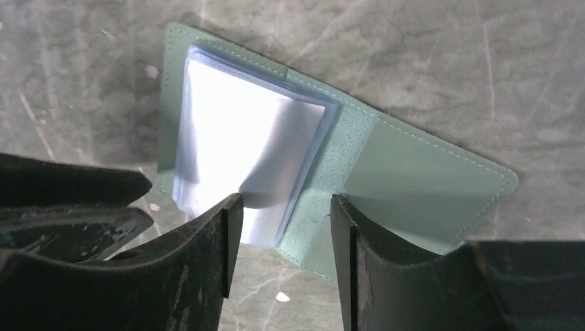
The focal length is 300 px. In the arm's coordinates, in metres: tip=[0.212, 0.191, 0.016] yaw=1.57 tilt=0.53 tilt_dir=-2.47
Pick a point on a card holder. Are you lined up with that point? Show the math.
Card holder: pixel (407, 176)
Going straight down, the gripper lands at: (291, 194)
Gap right in the picture ≈ 0.054 m
Gap up in the picture ≈ 0.018 m
Picture right, in the arm's axes = (cos(yaw), sin(yaw)) = (cos(1.57), sin(1.57)) = (0.001, 1.000)
Picture up, in the arm's axes = (-sin(yaw), cos(yaw)) = (-1.000, 0.001)
Move = gap right * picture right + gap up * picture up = 0.054 * (0.001, 1.000) + 0.018 * (-1.000, 0.001) = (-0.018, 0.054) m
New position = tip + move = (0.212, 0.191) + (-0.018, 0.054) = (0.194, 0.245) m
Distance to move = sqrt((-0.018)^2 + 0.054^2) = 0.057 m
Lined up (within 0.02 m)? 0.057 >= 0.02, so no
